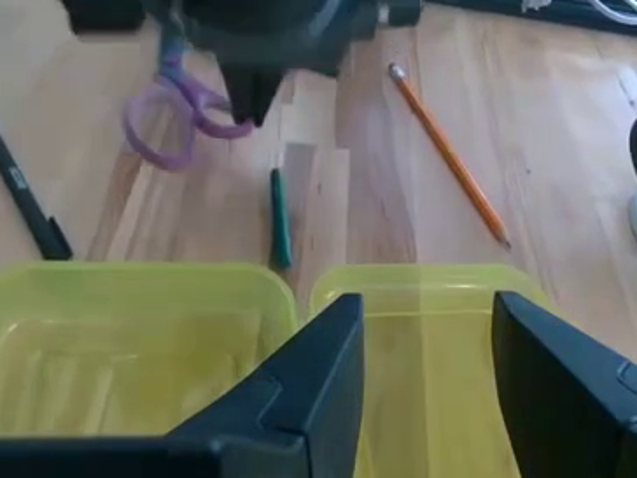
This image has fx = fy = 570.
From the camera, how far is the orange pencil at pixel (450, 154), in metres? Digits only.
0.396
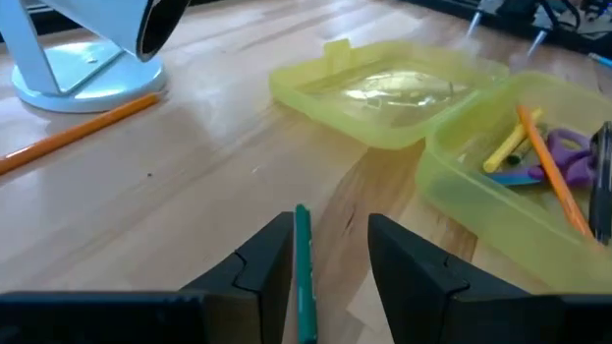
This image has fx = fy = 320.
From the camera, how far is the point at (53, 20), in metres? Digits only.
0.308
